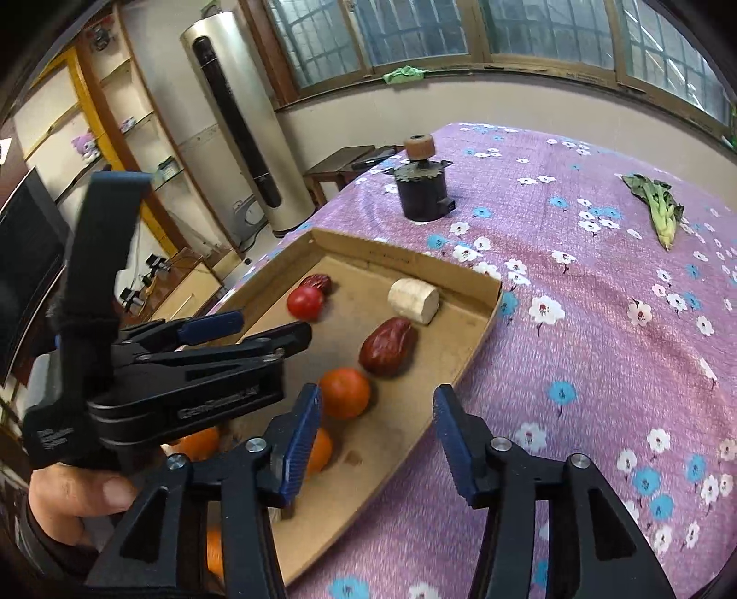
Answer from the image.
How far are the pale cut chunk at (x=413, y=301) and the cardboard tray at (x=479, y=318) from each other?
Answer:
The distance is about 5.3 centimetres.
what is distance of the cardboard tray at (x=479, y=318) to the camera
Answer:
Approximately 20.4 centimetres.
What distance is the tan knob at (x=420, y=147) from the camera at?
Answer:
Roughly 25.3 centimetres from the viewpoint.
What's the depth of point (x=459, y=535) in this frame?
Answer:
Close to 11.8 centimetres.
